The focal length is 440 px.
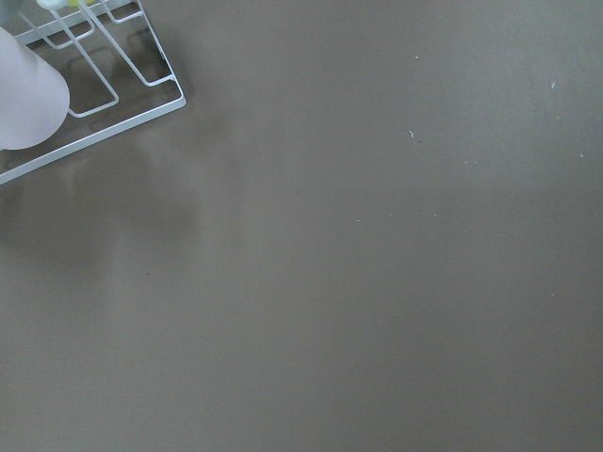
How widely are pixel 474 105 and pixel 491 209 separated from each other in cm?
11.0

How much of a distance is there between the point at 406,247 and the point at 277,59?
9.07 inches

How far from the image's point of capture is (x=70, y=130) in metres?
0.423

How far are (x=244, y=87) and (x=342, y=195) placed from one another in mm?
148

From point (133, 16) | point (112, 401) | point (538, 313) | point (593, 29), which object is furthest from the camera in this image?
point (593, 29)

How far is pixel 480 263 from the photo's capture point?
0.417 m

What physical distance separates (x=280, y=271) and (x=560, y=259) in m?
0.269

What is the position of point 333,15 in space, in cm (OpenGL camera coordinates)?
(3.3, 22.5, -46.3)

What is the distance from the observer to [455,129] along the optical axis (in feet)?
1.455

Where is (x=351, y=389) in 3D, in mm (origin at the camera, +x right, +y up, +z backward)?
(44, -143, -389)

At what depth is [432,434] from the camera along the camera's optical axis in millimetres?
384

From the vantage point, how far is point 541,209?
0.431 m

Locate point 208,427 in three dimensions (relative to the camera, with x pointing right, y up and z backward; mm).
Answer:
(-80, -171, -377)

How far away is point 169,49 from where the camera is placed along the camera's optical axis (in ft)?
1.464

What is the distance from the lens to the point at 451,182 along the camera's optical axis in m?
0.432

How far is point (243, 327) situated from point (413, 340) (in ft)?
0.507

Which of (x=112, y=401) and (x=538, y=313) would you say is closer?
(x=112, y=401)

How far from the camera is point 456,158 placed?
43.7 centimetres

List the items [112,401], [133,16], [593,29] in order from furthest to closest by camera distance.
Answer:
1. [593,29]
2. [133,16]
3. [112,401]

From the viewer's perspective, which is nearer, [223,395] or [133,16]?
[223,395]

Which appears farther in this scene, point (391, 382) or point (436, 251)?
point (436, 251)

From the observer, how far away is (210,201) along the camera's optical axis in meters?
0.417

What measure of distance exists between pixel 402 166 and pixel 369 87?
0.295 feet
